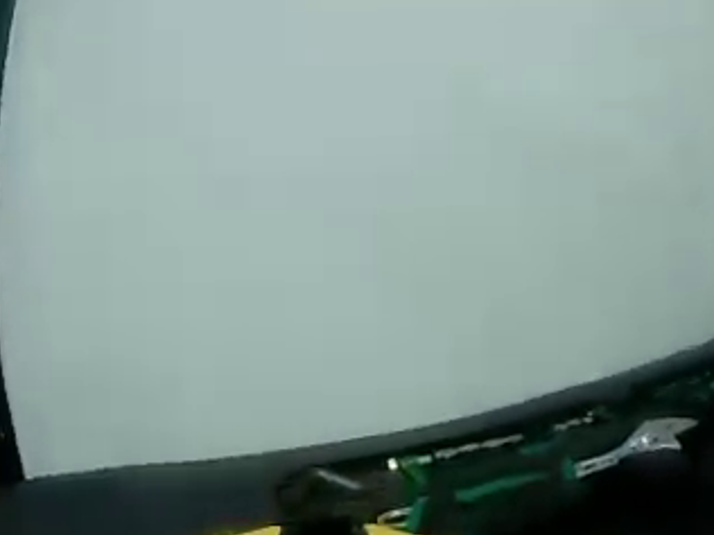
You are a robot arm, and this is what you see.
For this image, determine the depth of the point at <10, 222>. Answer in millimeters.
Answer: Around 645 millimeters.
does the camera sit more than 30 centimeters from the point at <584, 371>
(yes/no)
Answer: Yes.
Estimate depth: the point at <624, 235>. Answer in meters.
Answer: It's about 0.689 meters away.
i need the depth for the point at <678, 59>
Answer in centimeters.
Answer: 75.8 centimeters.
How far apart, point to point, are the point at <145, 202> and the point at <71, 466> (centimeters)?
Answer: Around 42.6 centimeters, point to point.
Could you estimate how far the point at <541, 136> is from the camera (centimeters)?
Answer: Roughly 70.6 centimeters from the viewpoint.
